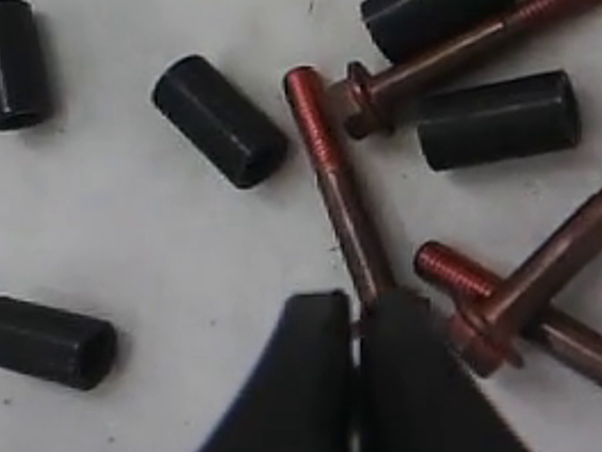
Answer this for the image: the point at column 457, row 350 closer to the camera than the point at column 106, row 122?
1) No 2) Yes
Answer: 2)
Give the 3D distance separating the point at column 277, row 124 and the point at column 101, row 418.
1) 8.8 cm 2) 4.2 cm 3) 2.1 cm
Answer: 1)
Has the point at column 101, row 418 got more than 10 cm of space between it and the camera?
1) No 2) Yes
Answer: 2)
